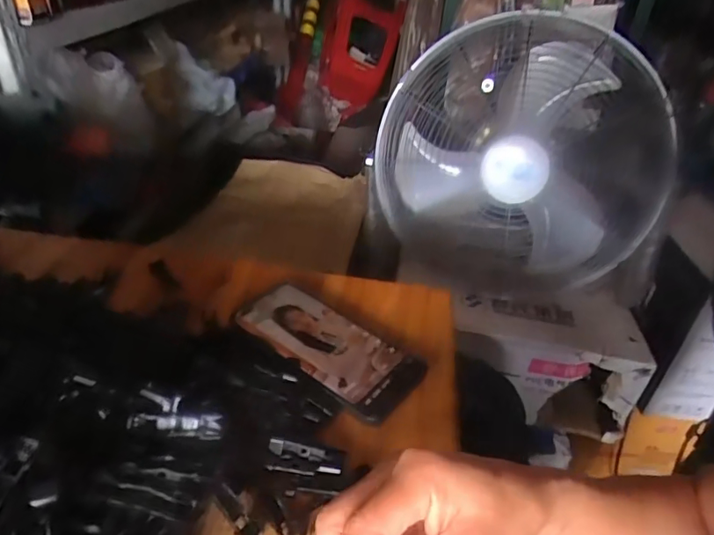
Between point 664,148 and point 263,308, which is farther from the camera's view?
point 664,148

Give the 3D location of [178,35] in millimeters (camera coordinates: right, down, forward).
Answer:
(-692, -901, 2033)

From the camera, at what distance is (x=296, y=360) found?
0.418 m

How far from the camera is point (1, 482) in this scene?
0.235 m

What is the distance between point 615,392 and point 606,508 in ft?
2.094

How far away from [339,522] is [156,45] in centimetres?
207.6

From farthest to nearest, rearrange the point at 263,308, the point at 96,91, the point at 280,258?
the point at 96,91 → the point at 280,258 → the point at 263,308

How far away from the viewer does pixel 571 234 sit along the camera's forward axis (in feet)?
2.586

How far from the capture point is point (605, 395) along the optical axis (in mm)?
874

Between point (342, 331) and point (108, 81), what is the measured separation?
1.154 meters

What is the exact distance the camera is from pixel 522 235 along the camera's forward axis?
813mm

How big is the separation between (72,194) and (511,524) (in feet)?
3.906

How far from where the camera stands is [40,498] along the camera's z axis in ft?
0.789

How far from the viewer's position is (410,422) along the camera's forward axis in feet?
1.263

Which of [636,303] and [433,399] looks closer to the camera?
[433,399]

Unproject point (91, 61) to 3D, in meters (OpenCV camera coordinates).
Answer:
(-0.639, -0.497, 1.260)

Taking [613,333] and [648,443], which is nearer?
[613,333]

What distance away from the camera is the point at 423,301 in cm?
49.7

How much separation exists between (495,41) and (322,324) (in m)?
0.467

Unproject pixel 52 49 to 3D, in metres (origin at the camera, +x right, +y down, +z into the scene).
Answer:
(-0.652, -0.466, 1.120)

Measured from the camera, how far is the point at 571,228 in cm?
78.3

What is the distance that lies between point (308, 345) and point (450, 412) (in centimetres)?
12.6

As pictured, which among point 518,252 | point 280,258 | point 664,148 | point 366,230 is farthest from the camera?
point 280,258
